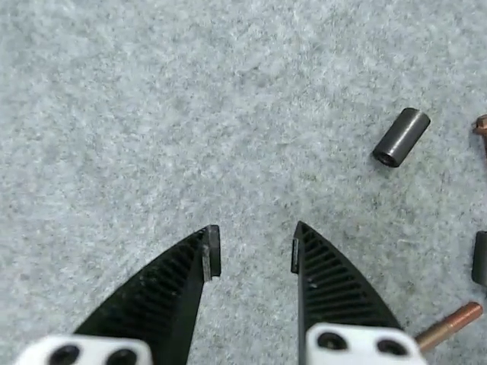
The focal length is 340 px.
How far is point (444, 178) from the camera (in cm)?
21.0
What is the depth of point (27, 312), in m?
0.18
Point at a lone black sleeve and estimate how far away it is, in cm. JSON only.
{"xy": [400, 136], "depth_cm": 18.8}
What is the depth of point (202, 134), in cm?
18.5
